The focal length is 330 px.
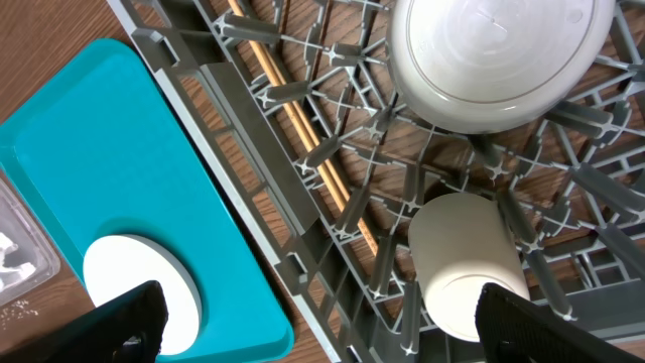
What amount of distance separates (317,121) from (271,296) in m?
0.217

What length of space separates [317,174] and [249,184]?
0.086m

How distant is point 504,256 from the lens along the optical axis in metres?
0.187

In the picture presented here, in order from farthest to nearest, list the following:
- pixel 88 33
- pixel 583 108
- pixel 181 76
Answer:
pixel 88 33
pixel 181 76
pixel 583 108

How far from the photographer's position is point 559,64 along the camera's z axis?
151 millimetres

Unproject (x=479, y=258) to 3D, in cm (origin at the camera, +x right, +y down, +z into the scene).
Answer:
(8.9, 4.4, 18.2)

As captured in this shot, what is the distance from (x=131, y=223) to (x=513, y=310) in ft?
1.477

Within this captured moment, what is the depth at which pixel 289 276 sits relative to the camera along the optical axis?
25.3 cm

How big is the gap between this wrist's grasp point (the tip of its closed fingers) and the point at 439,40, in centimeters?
14.0

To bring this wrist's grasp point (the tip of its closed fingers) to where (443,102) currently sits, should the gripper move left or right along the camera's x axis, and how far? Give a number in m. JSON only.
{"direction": "right", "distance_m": 0.066}

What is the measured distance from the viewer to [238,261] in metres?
0.387

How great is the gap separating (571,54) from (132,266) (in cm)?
49.0

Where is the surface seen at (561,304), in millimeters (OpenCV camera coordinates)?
(152, 77, 202)

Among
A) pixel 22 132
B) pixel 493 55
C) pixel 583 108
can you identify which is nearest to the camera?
pixel 493 55

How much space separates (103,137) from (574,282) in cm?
50.5

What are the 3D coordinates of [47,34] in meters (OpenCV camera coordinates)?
(-0.307, -0.164, 0.366)

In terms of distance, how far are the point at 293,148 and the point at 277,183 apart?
55 millimetres

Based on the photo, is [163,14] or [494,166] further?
[163,14]

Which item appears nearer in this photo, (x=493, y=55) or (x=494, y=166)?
(x=493, y=55)

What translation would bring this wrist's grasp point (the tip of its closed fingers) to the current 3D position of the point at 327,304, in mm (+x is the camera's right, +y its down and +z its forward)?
(7, 70, 183)

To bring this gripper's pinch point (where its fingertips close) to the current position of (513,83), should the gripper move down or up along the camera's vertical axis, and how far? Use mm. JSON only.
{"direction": "up", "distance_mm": 82}

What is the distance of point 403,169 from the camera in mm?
289

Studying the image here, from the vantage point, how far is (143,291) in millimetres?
85

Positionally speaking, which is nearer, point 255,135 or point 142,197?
point 255,135

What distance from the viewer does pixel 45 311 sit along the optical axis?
21.90 inches

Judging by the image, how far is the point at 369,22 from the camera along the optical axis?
25.1cm

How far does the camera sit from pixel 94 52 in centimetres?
34.1
